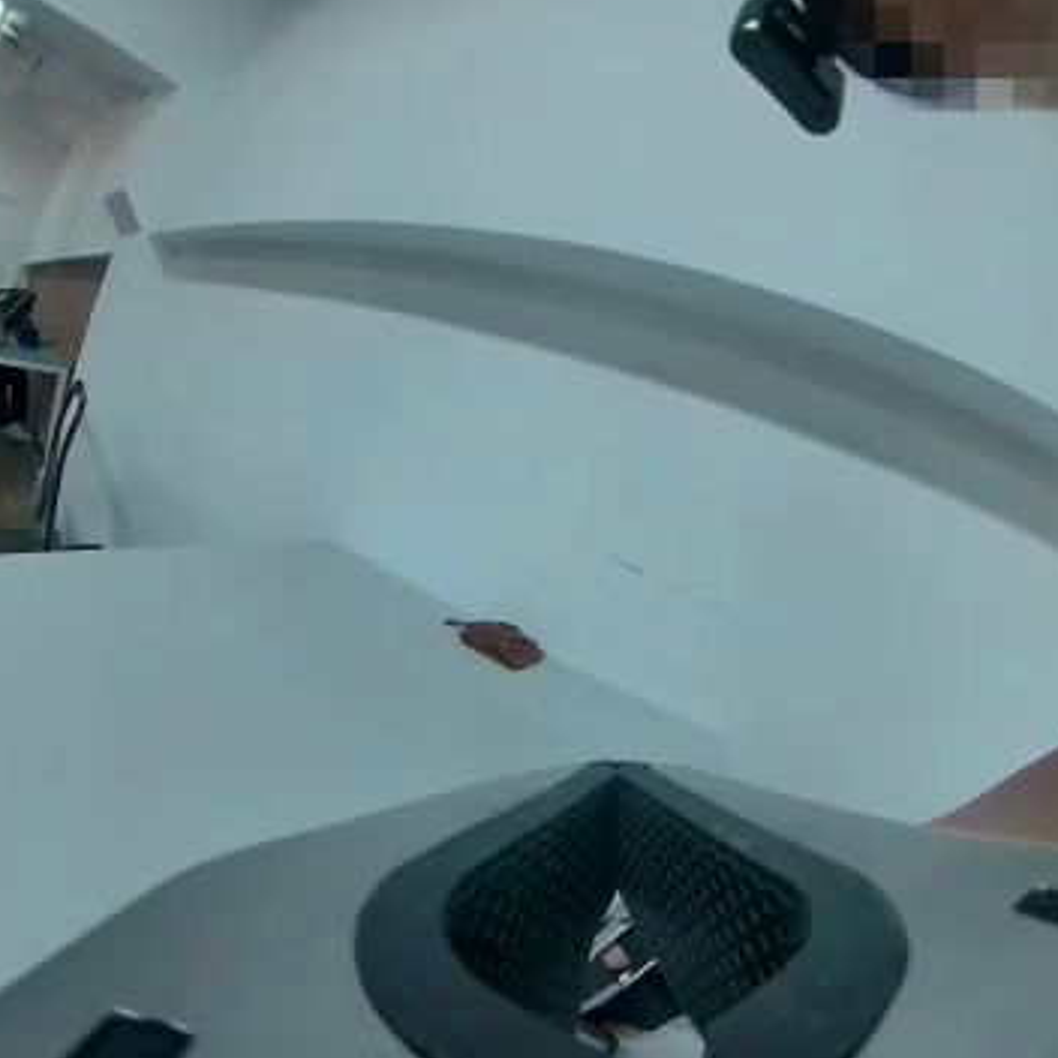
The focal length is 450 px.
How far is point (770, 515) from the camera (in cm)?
70.0
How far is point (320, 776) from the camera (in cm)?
39.1
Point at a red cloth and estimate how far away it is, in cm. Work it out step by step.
Location: (503, 644)
Edge pixels: (460, 619), (539, 663)
Span in the image = √((539 − 460)² + (663 − 619)²) = 90 px
Real span ≈ 17.8 cm
Depth = focal length × real span / span in the image = 450 × 17.8 / 90 = 89.0 cm
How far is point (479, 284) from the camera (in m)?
0.833
